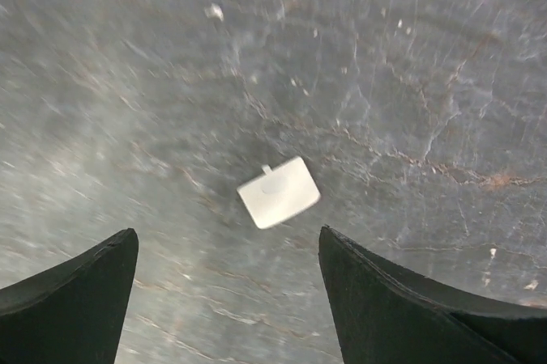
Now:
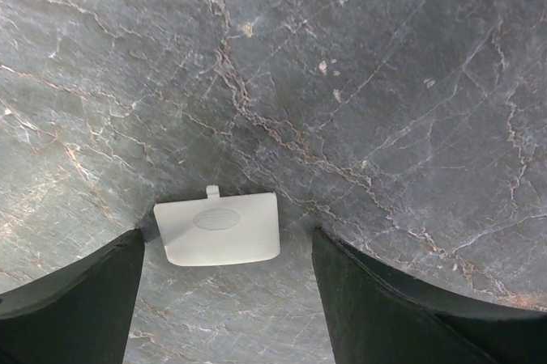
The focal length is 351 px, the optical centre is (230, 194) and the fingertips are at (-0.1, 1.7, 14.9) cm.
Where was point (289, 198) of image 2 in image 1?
[310, 158]
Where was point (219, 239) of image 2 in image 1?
[279, 198]
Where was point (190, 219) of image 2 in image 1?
[259, 190]
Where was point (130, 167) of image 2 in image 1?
[220, 171]
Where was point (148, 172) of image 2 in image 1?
[229, 171]
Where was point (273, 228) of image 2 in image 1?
[309, 180]
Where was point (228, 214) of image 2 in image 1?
[280, 179]
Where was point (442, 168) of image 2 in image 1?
[380, 108]
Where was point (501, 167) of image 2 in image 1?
[409, 96]
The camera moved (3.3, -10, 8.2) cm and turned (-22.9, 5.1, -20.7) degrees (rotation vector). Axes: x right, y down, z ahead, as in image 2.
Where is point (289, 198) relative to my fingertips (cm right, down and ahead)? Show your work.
Match in image 1: (310, 158)
Lens distortion: small
Corrected for the turn = (310, 158) rotated by (22.9, -5.1, 20.7) degrees = (320, 37)
Disparity in y = 37 − 198 = -161 px
Pixels from centre = 37 − 194 = -157 px
Depth = (focal length × move down − pixels from centre × move ahead) ÷ disparity = (351 × (-10) − (-157) × 8.2) ÷ (-161) = (-3510 − (-1287.4)) ÷ (-161) = -2222.6 ÷ (-161) = 13.8 cm
Right of the camera = (x − centre x) × depth ÷ focal length = (289 − 230) × 13.8 ÷ 351 = 2.3 cm
Down from the camera = (y − centre y) × depth ÷ focal length = (198 − 194) × 13.8 ÷ 351 = 0.2 cm
From the fingertips = (right, down, depth) − fingertips = (2.3, 0.2, 13.8) − (-0.1, 1.7, 14.9) = (2.4, -1.5, -1.1) cm
Between the fingers? no
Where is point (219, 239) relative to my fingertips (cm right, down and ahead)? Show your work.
Match in image 1: (279, 198)
Lens distortion: small
Corrected for the turn = (279, 198) rotated by (22.9, -5.1, 20.7) degrees = (272, 67)
Disparity in y = 67 − 239 = -172 px
Pixels from centre = 67 − 194 = -127 px
Depth = (focal length × move down − pixels from centre × move ahead) ÷ disparity = (351 × (-10) − (-127) × 8.2) ÷ (-172) = (-3510 − (-1041.4)) ÷ (-172) = -2468.6 ÷ (-172) = 14.4 cm
Right of the camera = (x − centre x) × depth ÷ focal length = (219 − 230) × 14.4 ÷ 351 = -0.5 cm
Down from the camera = (y − centre y) × depth ÷ focal length = (239 − 194) × 14.4 ÷ 351 = 1.8 cm
From the fingertips = (right, down, depth) − fingertips = (-0.5, 1.8, 14.4) − (-0.1, 1.7, 14.9) = (-0.4, 0.1, -0.5) cm
Between the fingers? yes
